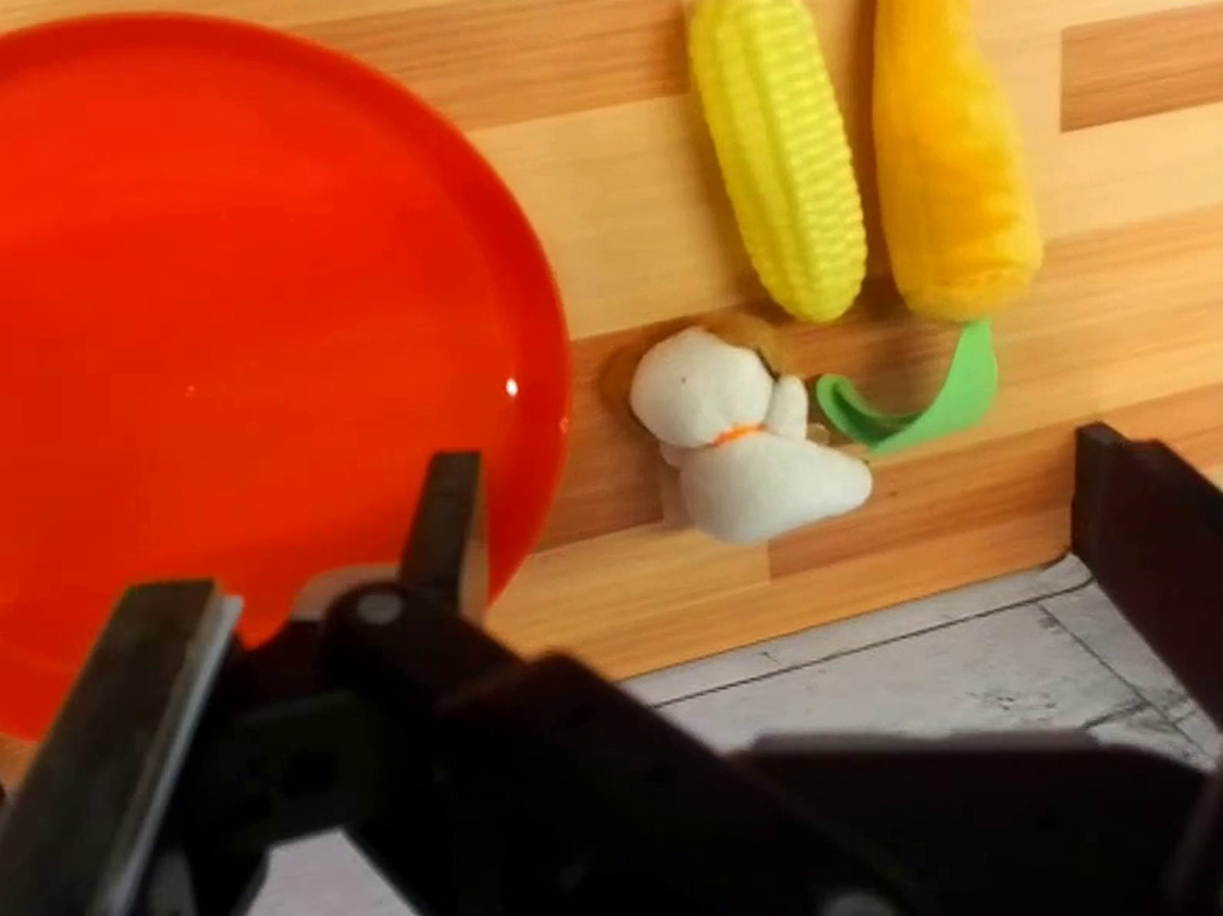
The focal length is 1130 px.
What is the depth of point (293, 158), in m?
0.273
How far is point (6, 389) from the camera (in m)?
0.274
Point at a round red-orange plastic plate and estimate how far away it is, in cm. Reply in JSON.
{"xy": [148, 289], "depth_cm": 27.5}
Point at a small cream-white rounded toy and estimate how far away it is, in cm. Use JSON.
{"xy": [724, 412], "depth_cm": 30.4}
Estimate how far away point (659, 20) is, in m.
0.288
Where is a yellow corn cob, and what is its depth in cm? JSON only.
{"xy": [751, 34], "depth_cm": 27.1}
